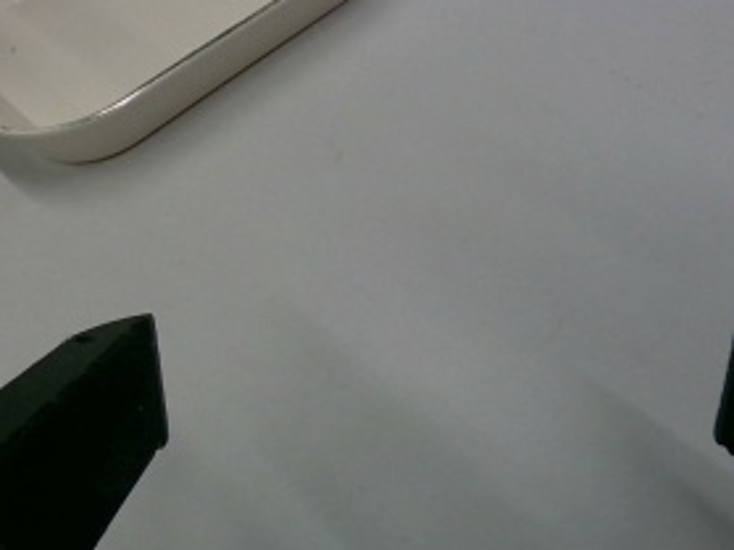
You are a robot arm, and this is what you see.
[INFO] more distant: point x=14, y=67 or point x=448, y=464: point x=14, y=67
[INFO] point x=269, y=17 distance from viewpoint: 7 inches
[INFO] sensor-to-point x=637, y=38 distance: 7 inches
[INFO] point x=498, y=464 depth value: 4 inches
